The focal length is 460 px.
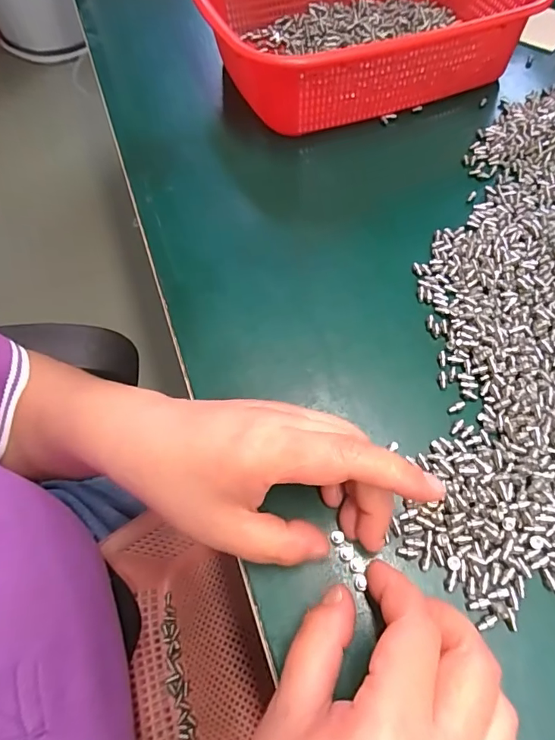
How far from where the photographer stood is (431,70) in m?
0.36

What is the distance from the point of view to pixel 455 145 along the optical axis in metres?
0.37

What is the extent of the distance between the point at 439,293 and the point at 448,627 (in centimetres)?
19.6

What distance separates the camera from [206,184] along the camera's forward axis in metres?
0.38

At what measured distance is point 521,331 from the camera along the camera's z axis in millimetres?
266

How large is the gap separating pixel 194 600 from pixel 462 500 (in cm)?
27.8

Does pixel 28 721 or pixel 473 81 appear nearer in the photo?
pixel 28 721

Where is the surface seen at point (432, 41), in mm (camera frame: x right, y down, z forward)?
(119, -251, 329)

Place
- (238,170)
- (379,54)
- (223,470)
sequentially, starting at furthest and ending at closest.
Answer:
(238,170) > (379,54) > (223,470)

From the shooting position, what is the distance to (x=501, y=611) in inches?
7.99

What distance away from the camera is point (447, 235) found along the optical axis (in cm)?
31.8

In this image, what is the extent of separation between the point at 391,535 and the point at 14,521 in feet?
0.61

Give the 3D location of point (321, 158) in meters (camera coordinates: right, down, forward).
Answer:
(0.040, -0.186, 0.393)

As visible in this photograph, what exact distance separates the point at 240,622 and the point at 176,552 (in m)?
0.08

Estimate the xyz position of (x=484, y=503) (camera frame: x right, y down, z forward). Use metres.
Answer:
(0.107, 0.068, 0.225)

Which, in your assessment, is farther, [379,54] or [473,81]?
[473,81]

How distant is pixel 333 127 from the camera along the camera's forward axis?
15.38 inches

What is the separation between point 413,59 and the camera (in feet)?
1.12

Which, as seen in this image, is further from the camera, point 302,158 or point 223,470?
point 302,158

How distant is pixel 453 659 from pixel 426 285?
0.21 metres

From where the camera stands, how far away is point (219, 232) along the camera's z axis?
0.35 metres

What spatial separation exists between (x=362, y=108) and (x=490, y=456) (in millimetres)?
306

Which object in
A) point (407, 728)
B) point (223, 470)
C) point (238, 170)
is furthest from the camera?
point (238, 170)
